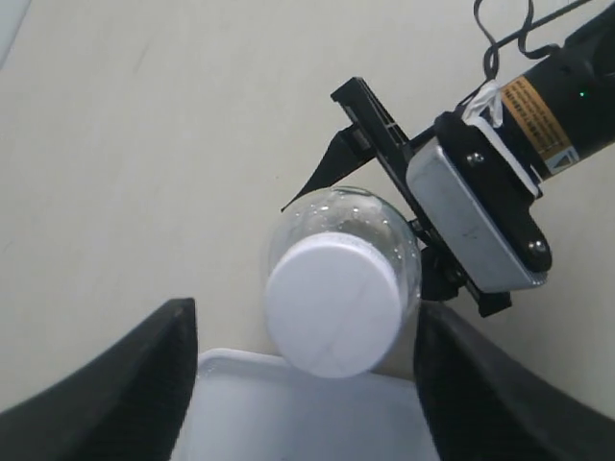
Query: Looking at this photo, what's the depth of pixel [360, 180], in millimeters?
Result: 385mm
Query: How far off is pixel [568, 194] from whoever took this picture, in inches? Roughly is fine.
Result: 14in
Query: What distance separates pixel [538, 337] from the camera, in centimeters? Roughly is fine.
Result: 34cm
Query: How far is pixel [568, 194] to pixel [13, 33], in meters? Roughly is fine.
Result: 0.52m
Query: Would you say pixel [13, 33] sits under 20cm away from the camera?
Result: No
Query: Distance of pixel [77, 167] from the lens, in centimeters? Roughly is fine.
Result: 43cm
